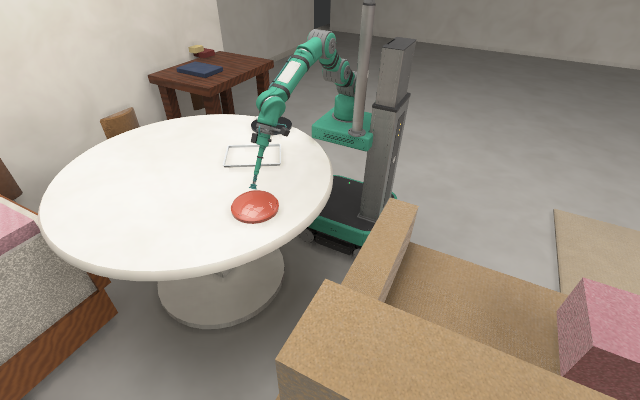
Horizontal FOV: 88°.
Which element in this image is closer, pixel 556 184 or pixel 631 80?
pixel 556 184

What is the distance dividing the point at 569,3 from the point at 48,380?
780.6 cm

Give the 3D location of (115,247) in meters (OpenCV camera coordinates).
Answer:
(-0.697, 0.162, 1.138)

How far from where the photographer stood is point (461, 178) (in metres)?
2.865

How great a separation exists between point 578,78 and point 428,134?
3454 millimetres

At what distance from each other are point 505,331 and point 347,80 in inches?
48.07

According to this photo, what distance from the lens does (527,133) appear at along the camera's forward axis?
3.580 m

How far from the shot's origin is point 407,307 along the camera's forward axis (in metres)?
1.201

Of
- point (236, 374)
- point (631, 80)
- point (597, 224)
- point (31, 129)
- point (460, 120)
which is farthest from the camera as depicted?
point (631, 80)

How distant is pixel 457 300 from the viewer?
4.031ft

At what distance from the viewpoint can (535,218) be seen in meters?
2.463

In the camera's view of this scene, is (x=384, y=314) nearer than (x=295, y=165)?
Yes

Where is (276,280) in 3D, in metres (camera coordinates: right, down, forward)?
(-0.249, 0.461, 1.912)

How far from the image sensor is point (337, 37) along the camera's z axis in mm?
6984

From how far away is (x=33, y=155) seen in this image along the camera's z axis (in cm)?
199.5

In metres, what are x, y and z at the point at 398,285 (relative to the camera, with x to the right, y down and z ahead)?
(0.300, 0.327, 1.277)

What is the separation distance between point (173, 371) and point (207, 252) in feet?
2.618

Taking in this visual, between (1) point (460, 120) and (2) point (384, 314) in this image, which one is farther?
(1) point (460, 120)

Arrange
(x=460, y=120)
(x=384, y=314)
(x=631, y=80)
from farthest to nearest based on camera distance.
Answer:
(x=631, y=80), (x=460, y=120), (x=384, y=314)

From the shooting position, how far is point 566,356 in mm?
974

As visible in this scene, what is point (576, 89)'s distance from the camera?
472.3 cm

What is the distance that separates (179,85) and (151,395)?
6.284 ft

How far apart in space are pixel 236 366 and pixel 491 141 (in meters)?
3.151
